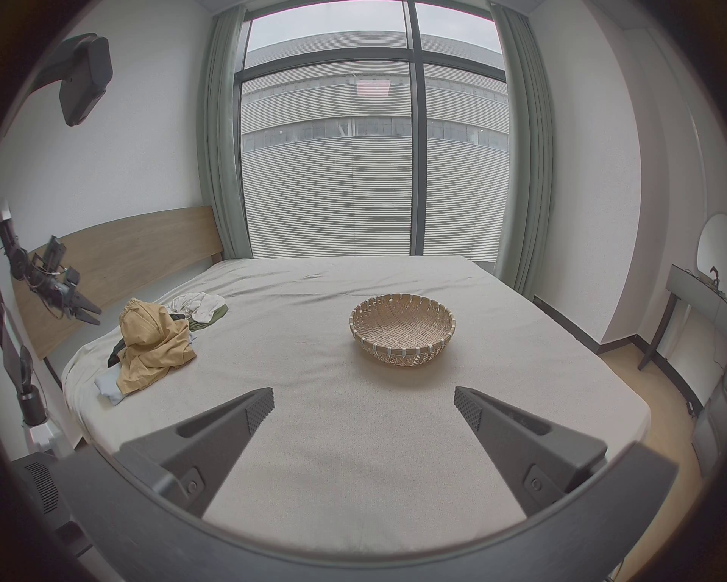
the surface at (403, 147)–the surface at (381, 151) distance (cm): 17
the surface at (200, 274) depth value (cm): 113
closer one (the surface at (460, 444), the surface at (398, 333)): surface at (460, 444)
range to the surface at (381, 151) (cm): 125
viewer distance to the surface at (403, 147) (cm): 124
